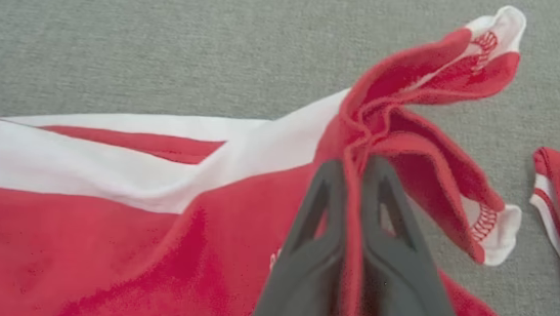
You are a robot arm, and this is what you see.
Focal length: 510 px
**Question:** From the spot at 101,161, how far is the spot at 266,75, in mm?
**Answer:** 87 mm

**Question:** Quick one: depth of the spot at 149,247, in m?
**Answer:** 0.19 m

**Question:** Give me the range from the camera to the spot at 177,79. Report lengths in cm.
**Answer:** 26 cm

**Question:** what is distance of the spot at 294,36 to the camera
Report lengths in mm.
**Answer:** 273 mm

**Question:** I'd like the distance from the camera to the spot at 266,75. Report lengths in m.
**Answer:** 0.26 m

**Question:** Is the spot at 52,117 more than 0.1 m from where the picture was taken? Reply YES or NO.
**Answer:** YES

